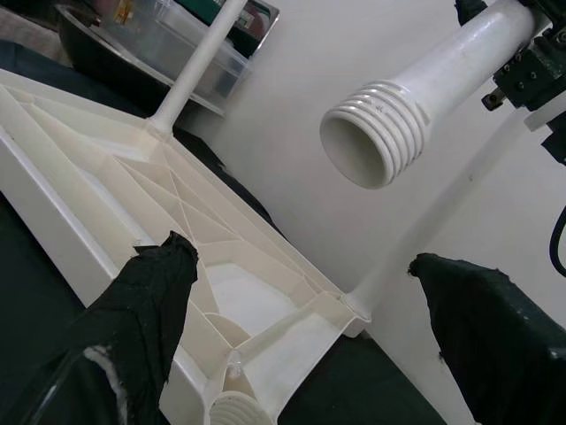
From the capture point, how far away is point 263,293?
0.422m

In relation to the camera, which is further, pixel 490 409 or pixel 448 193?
pixel 448 193

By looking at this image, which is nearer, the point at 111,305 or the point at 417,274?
the point at 111,305

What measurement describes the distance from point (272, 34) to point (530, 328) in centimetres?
87.3

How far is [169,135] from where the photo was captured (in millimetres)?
560

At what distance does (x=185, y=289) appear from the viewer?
93mm

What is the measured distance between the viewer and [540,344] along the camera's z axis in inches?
2.40

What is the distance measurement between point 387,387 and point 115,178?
408 mm

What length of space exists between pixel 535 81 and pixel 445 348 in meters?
0.217

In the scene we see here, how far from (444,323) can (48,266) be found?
0.871 feet

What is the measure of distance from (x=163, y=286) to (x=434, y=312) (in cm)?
6.7

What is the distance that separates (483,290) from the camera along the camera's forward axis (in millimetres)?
75

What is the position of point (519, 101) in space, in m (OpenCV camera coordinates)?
(0.153, -0.073, 0.238)

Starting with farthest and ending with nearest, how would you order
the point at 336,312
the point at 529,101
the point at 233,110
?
the point at 233,110, the point at 336,312, the point at 529,101

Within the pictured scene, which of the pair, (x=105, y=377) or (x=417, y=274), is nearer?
(x=105, y=377)

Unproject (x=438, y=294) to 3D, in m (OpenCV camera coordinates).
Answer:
(0.038, 0.021, 0.092)

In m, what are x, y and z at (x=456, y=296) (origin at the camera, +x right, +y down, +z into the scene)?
(0.039, 0.019, 0.083)

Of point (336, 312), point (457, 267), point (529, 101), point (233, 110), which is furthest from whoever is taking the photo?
point (233, 110)

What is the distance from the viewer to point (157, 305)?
2.82 inches

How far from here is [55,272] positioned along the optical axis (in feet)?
0.829

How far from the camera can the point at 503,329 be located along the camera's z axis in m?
0.069

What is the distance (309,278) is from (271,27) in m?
0.605

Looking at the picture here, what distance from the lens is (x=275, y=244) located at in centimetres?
52.4
